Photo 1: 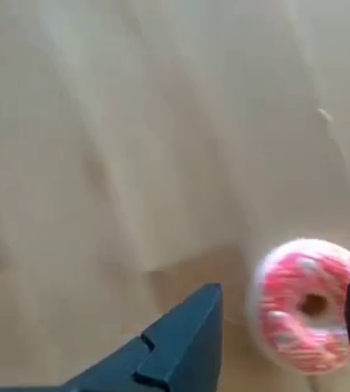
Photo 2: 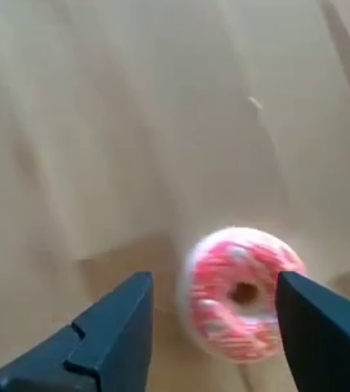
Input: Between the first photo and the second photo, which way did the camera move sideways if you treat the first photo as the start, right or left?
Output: right
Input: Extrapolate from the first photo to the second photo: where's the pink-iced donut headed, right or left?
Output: left
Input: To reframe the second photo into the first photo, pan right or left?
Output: left
